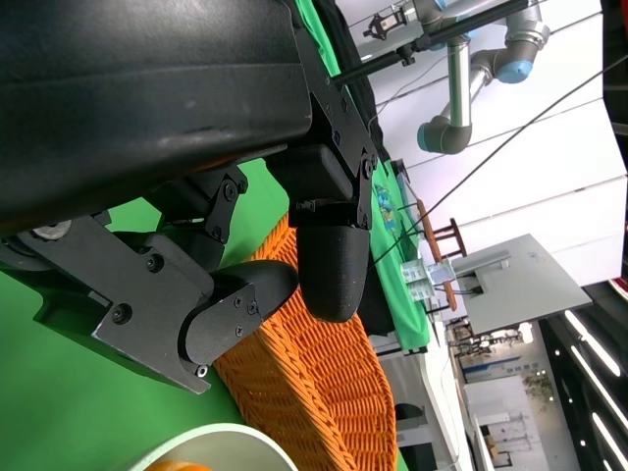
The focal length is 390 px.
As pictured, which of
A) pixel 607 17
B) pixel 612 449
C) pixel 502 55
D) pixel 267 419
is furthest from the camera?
pixel 612 449

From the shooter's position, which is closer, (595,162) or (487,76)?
(487,76)

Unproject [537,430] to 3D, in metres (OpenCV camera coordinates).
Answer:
(2.891, 2.585, 5.045)

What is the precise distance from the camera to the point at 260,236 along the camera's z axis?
0.480m

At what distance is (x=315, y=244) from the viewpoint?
138mm

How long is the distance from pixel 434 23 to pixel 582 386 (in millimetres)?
5403

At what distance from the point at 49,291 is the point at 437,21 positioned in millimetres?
1376

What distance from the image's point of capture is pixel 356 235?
5.35 inches

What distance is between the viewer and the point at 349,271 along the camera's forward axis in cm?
13.9

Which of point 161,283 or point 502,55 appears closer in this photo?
point 161,283

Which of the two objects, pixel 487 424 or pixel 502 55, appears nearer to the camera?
pixel 502 55

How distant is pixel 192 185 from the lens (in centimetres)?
12.3

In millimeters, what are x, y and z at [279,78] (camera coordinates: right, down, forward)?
(-9, -33, 81)

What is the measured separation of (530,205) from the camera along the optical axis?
71.42 inches

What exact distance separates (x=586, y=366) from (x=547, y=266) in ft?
14.937

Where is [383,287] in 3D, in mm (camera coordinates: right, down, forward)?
(148, 120, 908)

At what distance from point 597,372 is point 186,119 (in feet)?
19.628

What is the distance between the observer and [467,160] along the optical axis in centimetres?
186.2

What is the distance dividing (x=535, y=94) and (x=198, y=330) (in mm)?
1957

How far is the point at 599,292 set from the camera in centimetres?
450.4

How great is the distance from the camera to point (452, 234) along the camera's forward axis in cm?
112.8

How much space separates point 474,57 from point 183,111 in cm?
166.2

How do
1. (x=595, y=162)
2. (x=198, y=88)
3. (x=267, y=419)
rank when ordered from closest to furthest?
(x=198, y=88) < (x=267, y=419) < (x=595, y=162)
